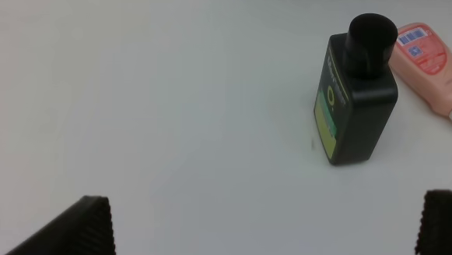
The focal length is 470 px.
Input: What's the lateral misalignment of the pink tube seen at (x=436, y=71) relative to the jaws?
Output: Roughly 16.5 centimetres right.
Input: you're the gripper. is the dark green pump bottle seen at (x=353, y=106) less than 52 centimetres from your fingertips? Answer yes or no.
Output: yes
Input: Given the gripper's current pointing direction, how far ahead of the fingertips is the pink tube seen at (x=436, y=71)?
Output: Roughly 30.1 centimetres.
